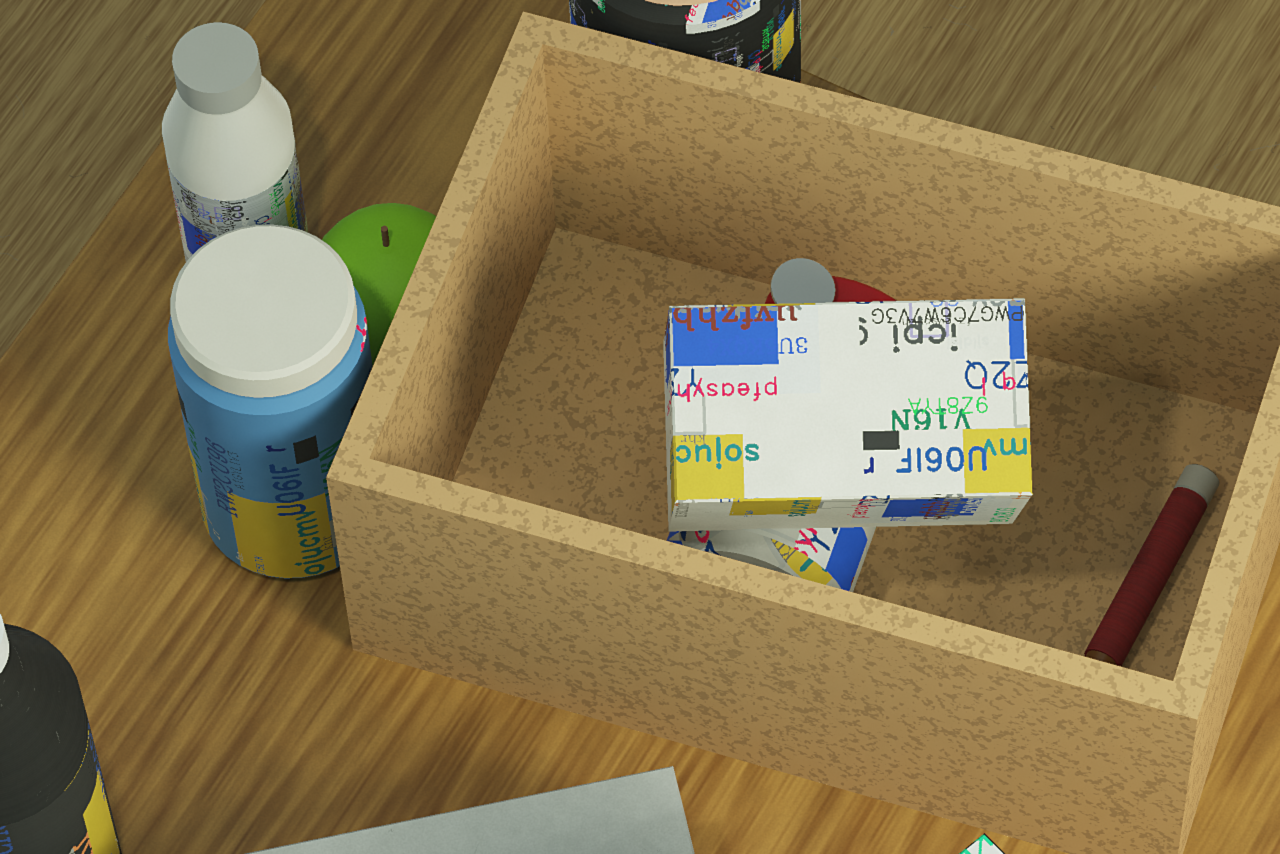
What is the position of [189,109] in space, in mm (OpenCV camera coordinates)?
(-157, -111, 1779)

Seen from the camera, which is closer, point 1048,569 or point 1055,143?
point 1048,569

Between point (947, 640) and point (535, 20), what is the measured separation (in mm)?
286

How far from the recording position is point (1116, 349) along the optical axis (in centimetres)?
183.2

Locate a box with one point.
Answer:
(846,414)

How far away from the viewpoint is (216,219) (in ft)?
5.954

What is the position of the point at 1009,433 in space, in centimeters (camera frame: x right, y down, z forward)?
(12.2, 0.2, 168.1)

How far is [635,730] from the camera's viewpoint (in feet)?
5.844

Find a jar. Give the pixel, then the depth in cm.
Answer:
[268, 390], 170.6 cm

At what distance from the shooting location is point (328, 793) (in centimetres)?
177.2

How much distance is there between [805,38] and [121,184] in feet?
1.296

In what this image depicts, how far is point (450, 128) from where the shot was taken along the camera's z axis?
191.5 centimetres

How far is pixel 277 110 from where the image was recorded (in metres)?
1.794

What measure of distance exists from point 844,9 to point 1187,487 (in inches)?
44.20

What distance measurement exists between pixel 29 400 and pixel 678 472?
0.299 m

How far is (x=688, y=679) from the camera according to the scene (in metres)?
1.736

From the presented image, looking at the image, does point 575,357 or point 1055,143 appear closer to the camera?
point 575,357

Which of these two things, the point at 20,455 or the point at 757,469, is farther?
the point at 20,455

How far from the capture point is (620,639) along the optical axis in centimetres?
172.7
